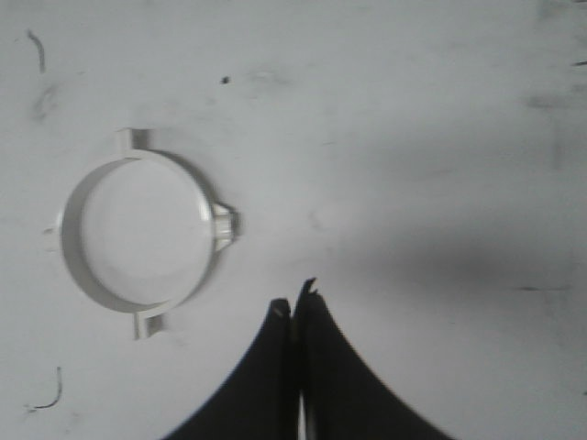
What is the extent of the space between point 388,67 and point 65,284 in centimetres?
28.9

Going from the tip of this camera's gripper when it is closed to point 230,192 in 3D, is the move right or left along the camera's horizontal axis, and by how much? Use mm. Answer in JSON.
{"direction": "left", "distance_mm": 47}

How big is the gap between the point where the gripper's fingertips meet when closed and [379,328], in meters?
0.21

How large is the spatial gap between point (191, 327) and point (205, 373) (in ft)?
0.12

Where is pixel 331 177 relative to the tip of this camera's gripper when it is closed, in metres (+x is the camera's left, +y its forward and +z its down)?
(-0.026, 0.199, -0.054)

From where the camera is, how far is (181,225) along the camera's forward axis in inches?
13.21

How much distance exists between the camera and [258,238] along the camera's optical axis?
326 mm

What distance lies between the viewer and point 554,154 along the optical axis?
29.1cm

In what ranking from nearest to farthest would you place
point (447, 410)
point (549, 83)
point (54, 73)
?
point (549, 83), point (447, 410), point (54, 73)

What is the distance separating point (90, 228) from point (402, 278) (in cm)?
23.5

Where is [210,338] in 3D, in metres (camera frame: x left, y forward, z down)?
(0.059, 0.337, 0.096)

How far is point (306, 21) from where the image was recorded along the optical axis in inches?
12.27

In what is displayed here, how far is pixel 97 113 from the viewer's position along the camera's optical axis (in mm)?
341

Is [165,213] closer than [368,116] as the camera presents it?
No

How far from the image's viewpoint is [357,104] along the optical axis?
12.19 inches

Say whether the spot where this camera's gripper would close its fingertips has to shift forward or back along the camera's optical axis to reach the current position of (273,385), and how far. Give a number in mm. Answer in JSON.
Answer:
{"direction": "back", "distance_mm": 42}

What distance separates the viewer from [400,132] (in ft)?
1.00

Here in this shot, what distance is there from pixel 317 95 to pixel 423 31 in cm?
8.0

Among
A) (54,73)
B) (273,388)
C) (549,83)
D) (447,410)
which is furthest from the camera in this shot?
(54,73)

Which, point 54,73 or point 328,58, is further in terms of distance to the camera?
point 54,73

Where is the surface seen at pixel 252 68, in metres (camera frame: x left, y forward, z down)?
(0.027, 0.320, -0.100)

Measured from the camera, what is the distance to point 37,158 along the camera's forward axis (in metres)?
0.35

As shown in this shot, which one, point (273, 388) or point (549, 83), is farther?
point (549, 83)

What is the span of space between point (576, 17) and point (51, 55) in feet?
1.20

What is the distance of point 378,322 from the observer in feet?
1.04

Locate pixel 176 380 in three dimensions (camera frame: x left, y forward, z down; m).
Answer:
(0.086, 0.343, 0.129)

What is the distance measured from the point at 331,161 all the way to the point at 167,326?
0.17 metres
